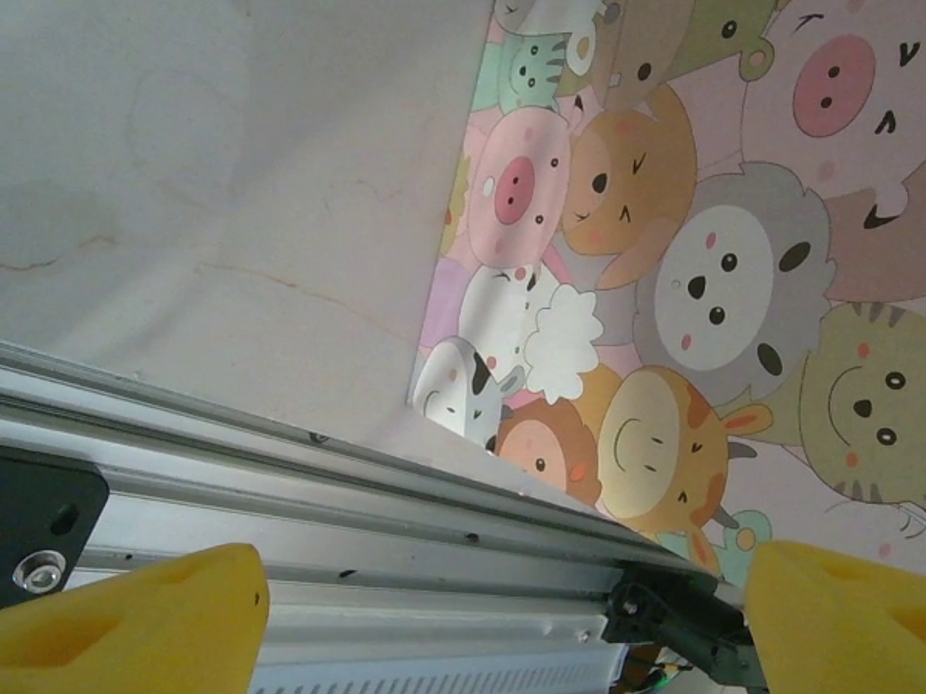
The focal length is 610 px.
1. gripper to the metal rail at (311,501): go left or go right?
Left
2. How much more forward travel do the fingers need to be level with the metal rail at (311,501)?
6.0 inches
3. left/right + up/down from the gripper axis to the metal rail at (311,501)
3.5 inches to the left, then 4.5 inches down
